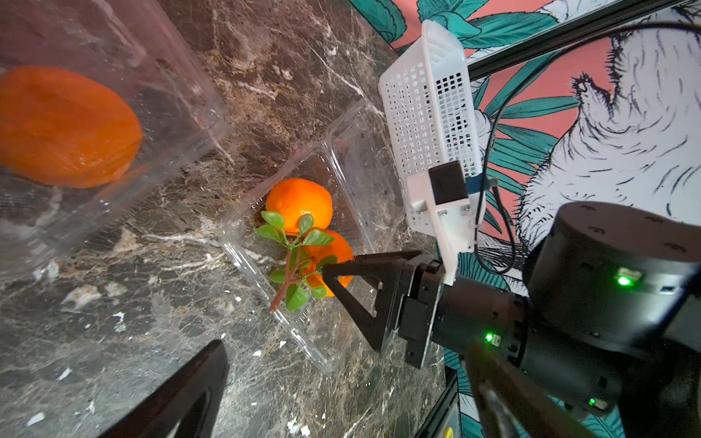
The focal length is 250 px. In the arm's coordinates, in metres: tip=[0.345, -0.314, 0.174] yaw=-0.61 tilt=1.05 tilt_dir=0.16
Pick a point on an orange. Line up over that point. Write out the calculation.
Orange: pixel (298, 196)
Going straight down, the gripper lands at: (187, 306)
Gap right in the picture ≈ 0.056 m
Gap up in the picture ≈ 0.083 m
Picture right, in the arm's axes = (cos(yaw), sin(yaw)) = (cos(-0.61), sin(-0.61)) = (0.820, -0.573)
Picture up, in the arm's axes = (-sin(yaw), cos(yaw)) = (0.573, 0.820)
Move = gap right × picture right + gap up × picture up = 0.056 × (0.820, -0.573) + 0.083 × (0.573, 0.820) = (0.093, 0.036) m
Goal = tip + move = (0.345, -0.314) + (0.093, 0.036) = (0.438, -0.278) m
Length of the move = √(0.093² + 0.036²) = 0.100 m
Already lined up (within 0.02 m)? 0.100 ≥ 0.02, so no
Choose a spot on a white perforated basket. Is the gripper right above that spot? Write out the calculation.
White perforated basket: pixel (424, 84)
Going straight down, the gripper lands at: (187, 306)
Gap right in the picture ≈ 0.246 m
Gap up in the picture ≈ 0.271 m
Picture right, in the arm's axes = (cos(yaw), sin(yaw)) = (cos(-0.61), sin(-0.61)) = (0.820, -0.573)
Picture up, in the arm's axes = (-sin(yaw), cos(yaw)) = (0.573, 0.820)
Move = gap right × picture right + gap up × picture up = 0.246 × (0.820, -0.573) + 0.271 × (0.573, 0.820) = (0.357, 0.081) m
Goal = tip + move = (0.345, -0.314) + (0.357, 0.081) = (0.702, -0.233) m
Length of the move = √(0.357² + 0.081²) = 0.366 m
Lined up (within 0.02 m)? 0.366 ≥ 0.02, so no
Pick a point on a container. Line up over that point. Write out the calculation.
Container: pixel (347, 163)
Going straight down, the gripper lands at: (187, 306)
Gap right in the picture ≈ 0.189 m
Gap up in the picture ≈ 0.164 m
Picture right, in the arm's axes = (cos(yaw), sin(yaw)) = (cos(-0.61), sin(-0.61)) = (0.820, -0.573)
Picture up, in the arm's axes = (-sin(yaw), cos(yaw)) = (0.573, 0.820)
Move = gap right × picture right + gap up × picture up = 0.189 × (0.820, -0.573) + 0.164 × (0.573, 0.820) = (0.249, 0.026) m
Goal = tip + move = (0.345, -0.314) + (0.249, 0.026) = (0.594, -0.288) m
Length of the move = √(0.249² + 0.026²) = 0.250 m
Already lined up (within 0.02 m)? 0.250 ≥ 0.02, so no
